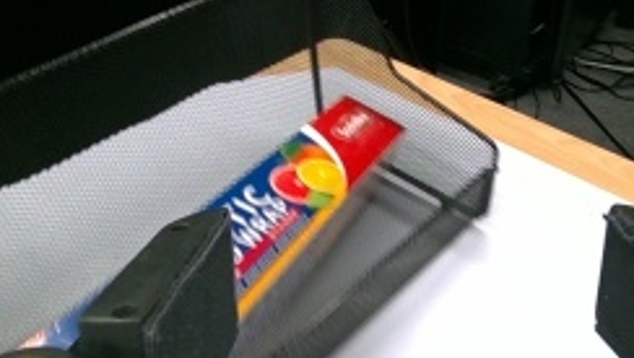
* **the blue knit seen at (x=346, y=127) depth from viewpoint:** No blue knit in view
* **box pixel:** (x=292, y=195)
